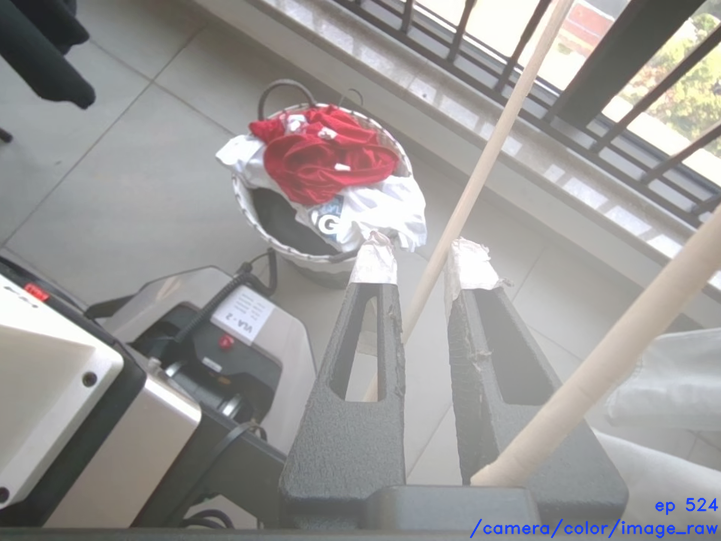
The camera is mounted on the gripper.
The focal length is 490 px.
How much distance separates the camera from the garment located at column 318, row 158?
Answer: About 95.3cm.
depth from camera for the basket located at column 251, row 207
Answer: 103.5cm from the camera.
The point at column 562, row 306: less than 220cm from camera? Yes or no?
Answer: Yes.
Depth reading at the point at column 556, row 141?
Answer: About 110.7cm from the camera.
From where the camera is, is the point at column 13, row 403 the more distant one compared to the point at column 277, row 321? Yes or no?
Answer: No.
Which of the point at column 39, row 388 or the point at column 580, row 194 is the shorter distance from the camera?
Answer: Closer: the point at column 39, row 388
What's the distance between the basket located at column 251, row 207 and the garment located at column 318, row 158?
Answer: I'd say 18.9cm.
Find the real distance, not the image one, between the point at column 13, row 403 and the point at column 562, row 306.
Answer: It comes to 123.8cm.
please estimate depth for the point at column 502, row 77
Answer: 104.4cm or so.
